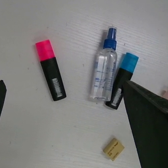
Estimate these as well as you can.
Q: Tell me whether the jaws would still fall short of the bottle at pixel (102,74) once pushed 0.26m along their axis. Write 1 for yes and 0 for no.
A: 0
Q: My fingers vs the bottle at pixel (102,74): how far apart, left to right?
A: Maybe 6.1cm to the right.
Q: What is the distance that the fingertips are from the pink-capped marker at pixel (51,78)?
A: It's 18.7cm.
